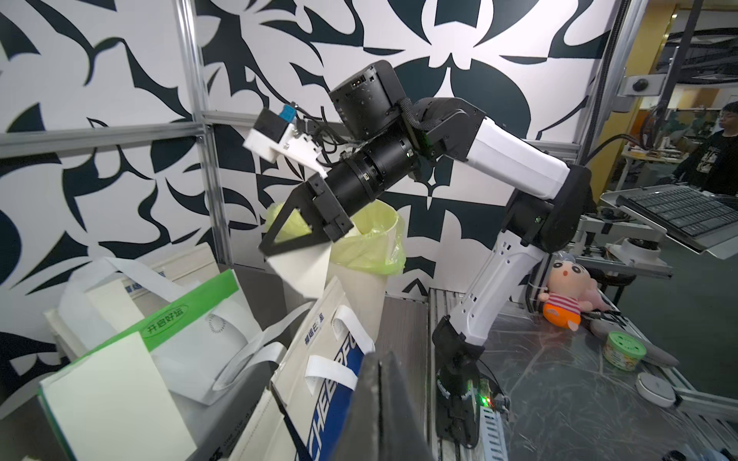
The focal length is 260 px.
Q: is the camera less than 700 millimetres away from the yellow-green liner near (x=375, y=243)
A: yes
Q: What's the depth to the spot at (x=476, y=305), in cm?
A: 45.0 centimetres
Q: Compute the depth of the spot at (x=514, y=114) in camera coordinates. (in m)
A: 0.625 metres
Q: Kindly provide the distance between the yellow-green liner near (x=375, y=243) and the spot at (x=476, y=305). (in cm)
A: 20.3 centimetres
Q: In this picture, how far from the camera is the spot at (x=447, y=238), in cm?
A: 77.0 centimetres
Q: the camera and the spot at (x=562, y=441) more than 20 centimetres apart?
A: yes
